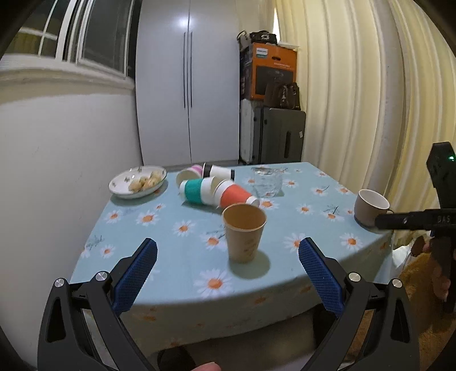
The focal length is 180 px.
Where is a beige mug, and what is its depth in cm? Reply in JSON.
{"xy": [372, 209], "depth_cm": 31.4}
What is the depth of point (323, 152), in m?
1.174
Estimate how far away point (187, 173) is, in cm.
47.4
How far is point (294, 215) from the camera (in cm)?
41.1
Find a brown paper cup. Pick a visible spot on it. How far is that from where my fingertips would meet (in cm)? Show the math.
Where the fingertips would meet: pixel (228, 237), depth ~ 13.1 cm
Brown paper cup: pixel (244, 221), depth ~ 30.1 cm
Forward = object depth - fingertip depth = 30.1 - 13.1 = 17.0 cm
Right of the fingertips ~ 2.7 cm
Down from the fingertips ~ 1.6 cm
Straight-line distance = sqrt(forward**2 + right**2 + down**2) = sqrt(17.0**2 + 2.7**2 + 1.6**2) = 17.3 cm
